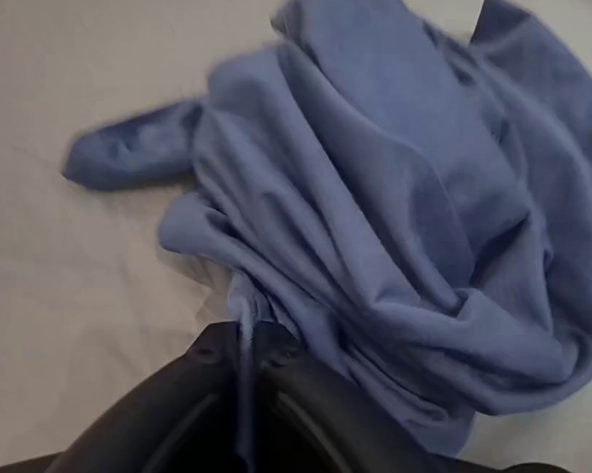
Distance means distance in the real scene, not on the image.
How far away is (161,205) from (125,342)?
0.073 m

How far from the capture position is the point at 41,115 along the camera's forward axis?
0.713ft

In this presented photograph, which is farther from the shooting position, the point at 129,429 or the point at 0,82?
the point at 0,82

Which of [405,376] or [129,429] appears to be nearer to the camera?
[129,429]

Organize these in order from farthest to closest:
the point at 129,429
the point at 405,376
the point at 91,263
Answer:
the point at 91,263 > the point at 405,376 > the point at 129,429

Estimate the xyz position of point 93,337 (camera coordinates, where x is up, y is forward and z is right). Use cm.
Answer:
(-4.7, 16.6, -8.6)

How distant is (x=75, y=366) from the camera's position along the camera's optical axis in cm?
15.7

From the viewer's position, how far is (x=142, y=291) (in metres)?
0.182

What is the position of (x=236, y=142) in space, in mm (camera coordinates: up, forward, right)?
(37, 163, -24)

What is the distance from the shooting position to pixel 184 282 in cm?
18.8

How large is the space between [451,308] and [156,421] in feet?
0.364

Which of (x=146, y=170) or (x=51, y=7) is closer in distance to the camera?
(x=146, y=170)

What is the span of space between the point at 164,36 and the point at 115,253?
0.183m

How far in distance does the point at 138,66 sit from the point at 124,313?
0.174 metres

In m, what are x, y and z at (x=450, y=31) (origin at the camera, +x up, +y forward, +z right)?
(0.193, 0.359, 0.158)

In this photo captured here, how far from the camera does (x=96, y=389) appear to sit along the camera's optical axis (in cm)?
15.5

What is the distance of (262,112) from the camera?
6.50 inches

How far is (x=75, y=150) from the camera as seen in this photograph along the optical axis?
19.4 cm

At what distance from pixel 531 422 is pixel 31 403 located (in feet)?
0.764

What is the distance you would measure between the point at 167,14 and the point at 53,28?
9.6 centimetres

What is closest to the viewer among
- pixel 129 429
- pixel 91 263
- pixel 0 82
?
pixel 129 429

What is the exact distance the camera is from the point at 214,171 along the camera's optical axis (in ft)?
0.557

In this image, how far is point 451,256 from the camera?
0.523 ft
